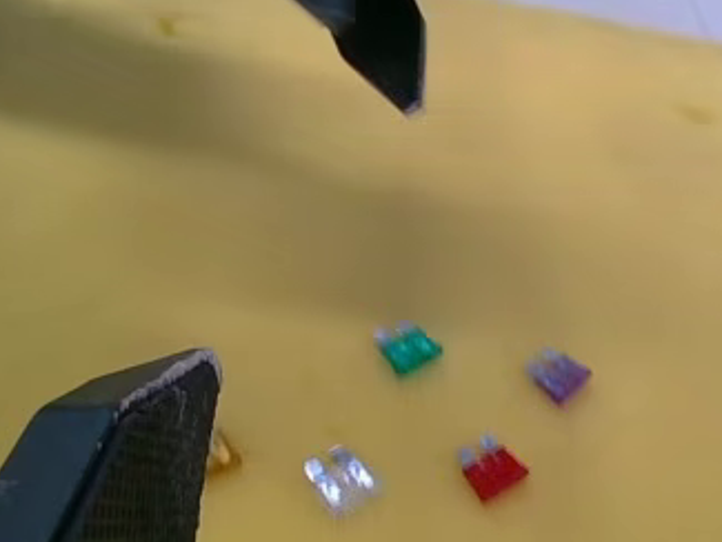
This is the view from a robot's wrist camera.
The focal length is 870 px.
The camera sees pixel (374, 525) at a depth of 9.7 inches.
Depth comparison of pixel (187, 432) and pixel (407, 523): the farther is pixel (407, 523).
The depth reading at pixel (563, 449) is 11.0 inches.
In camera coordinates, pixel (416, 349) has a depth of 11.3 inches.
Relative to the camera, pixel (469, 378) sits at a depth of 11.5 inches.
